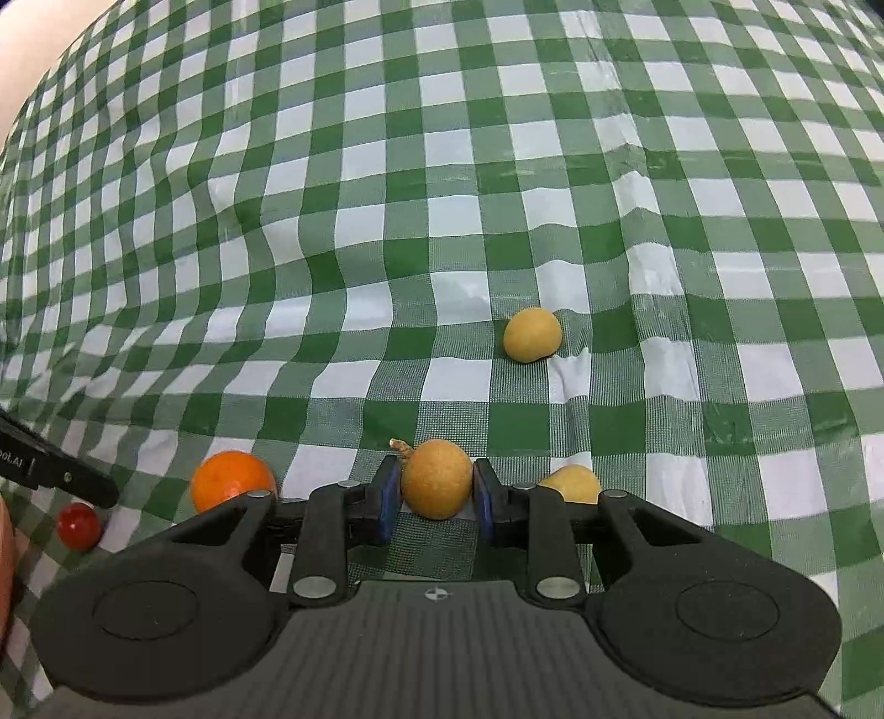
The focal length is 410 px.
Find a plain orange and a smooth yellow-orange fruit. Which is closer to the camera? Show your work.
Plain orange: pixel (231, 473), depth ~ 15.3 cm
Smooth yellow-orange fruit: pixel (532, 335), depth ~ 19.9 cm
Compare the depths: 15.3 < 19.9
Closer: plain orange
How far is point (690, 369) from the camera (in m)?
0.169
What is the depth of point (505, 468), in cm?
16.9
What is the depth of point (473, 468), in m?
0.138
